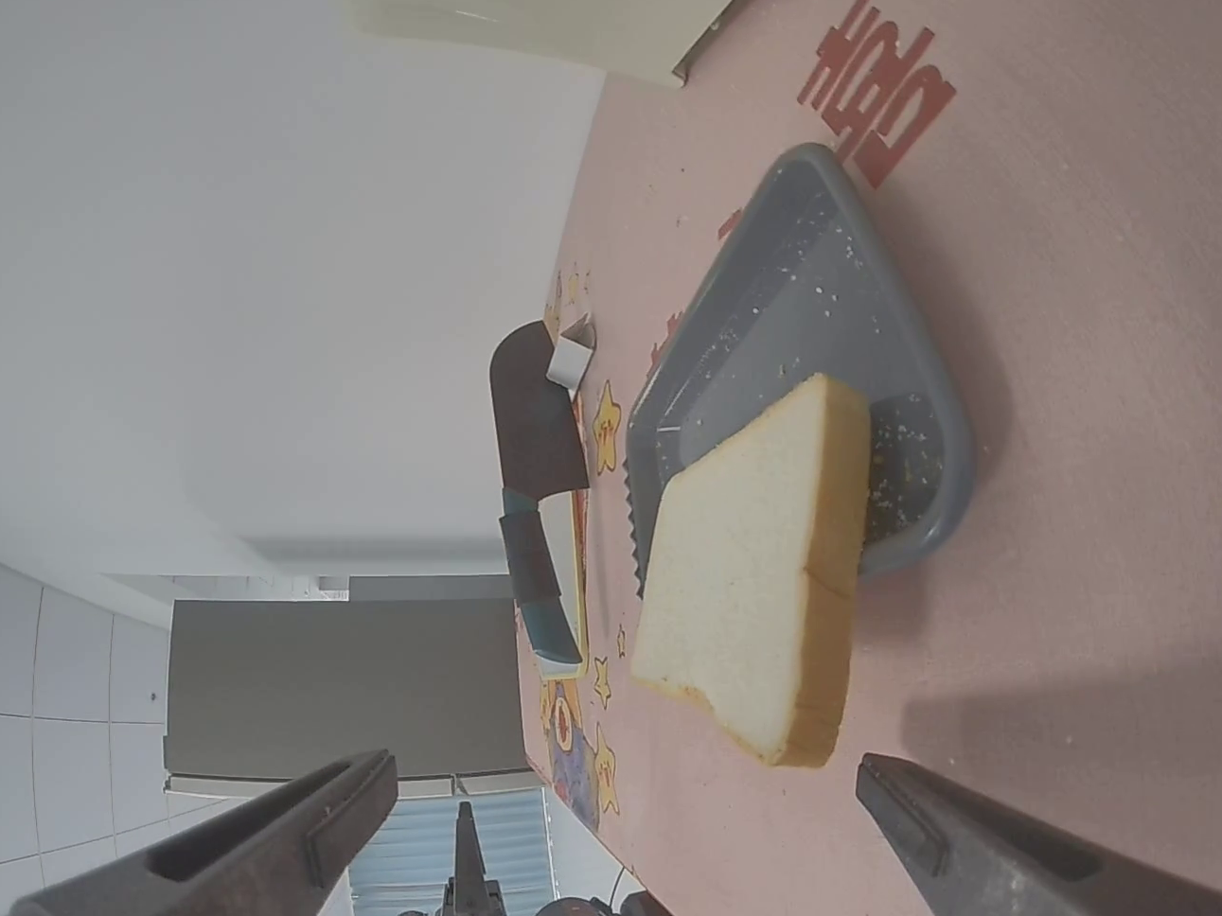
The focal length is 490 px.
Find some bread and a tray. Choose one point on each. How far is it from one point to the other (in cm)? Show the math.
Bread: at (759, 531), depth ≈ 11.0 cm
Tray: at (804, 293), depth ≈ 12.4 cm
Offset across the image ≈ 6.8 cm
Depth offset = 12.4 - 11.0 = 1.4 cm
Distance = √(offset across the image² + depth offset²) = √(6.8² + 1.4²) = 6.9 cm
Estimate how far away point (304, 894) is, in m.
0.061
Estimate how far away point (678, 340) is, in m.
0.177
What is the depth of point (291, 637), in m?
1.099
